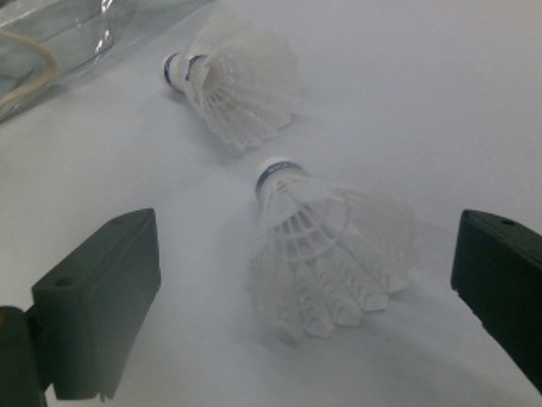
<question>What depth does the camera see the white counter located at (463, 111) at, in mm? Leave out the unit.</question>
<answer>209</answer>
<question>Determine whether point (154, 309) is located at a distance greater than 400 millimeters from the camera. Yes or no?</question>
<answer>No</answer>
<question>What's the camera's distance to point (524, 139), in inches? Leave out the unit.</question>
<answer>7.4</answer>
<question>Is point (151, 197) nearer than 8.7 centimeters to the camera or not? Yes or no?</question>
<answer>No</answer>
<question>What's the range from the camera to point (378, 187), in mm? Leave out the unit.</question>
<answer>183</answer>
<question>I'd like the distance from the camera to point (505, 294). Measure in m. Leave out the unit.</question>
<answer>0.078</answer>
